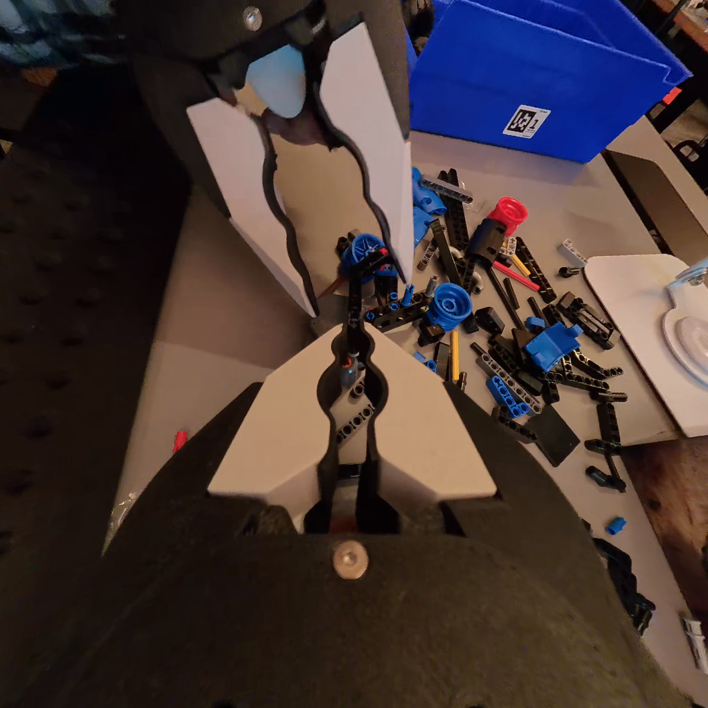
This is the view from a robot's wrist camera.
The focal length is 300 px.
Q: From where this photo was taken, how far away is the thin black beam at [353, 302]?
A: about 163 mm
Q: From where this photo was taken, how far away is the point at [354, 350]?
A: about 136 mm
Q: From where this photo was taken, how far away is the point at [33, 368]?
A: about 137 mm
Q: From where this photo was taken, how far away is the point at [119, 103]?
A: about 218 mm
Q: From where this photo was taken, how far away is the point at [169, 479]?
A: about 65 mm
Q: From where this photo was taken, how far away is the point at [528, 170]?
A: about 354 mm
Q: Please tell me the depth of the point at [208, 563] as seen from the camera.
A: about 49 mm
